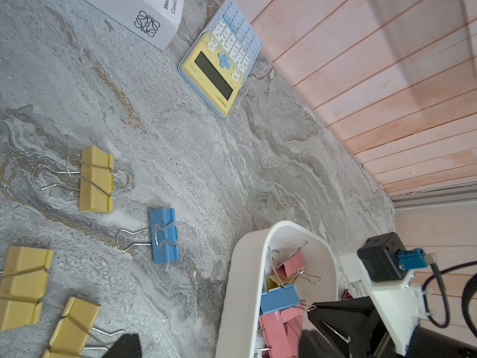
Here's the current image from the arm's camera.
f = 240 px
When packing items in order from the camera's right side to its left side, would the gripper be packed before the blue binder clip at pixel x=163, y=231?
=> yes
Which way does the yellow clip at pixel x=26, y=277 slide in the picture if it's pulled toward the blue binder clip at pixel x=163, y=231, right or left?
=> right
